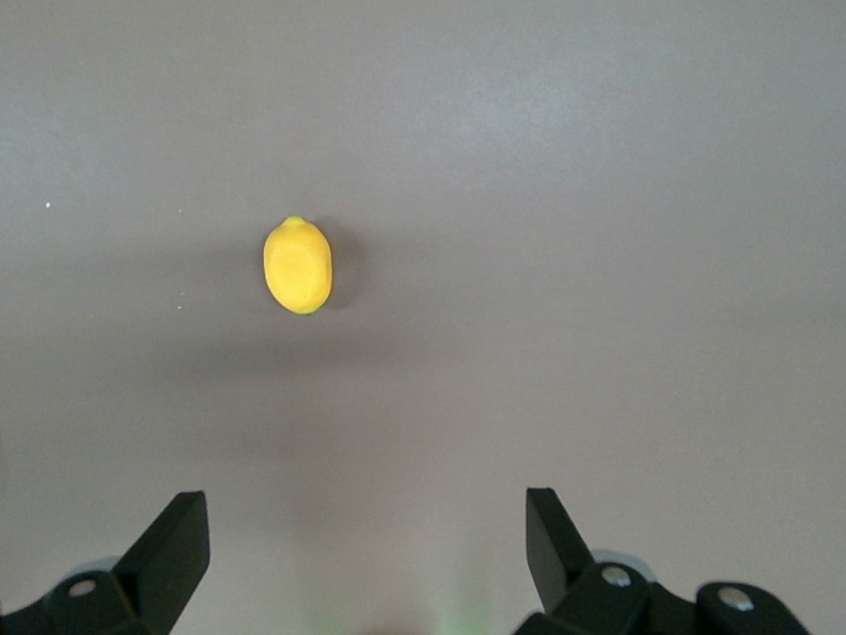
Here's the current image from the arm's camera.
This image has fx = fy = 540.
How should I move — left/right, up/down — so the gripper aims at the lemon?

Move 7.9 cm to the left and 5.6 cm up.

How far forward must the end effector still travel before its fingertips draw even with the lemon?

32.6 cm more.

